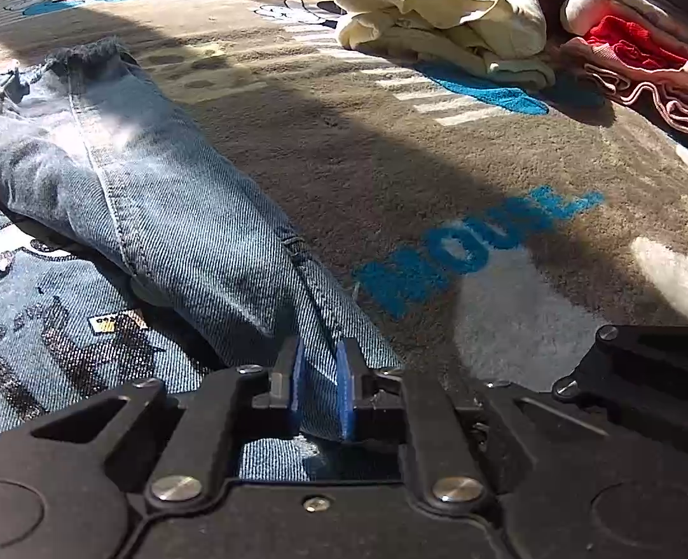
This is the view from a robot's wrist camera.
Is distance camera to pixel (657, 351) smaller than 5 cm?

no

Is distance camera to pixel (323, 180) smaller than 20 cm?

no

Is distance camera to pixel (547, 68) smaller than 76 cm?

yes

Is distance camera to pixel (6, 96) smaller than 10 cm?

no

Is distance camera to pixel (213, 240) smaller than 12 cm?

no

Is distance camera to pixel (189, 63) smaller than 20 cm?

no

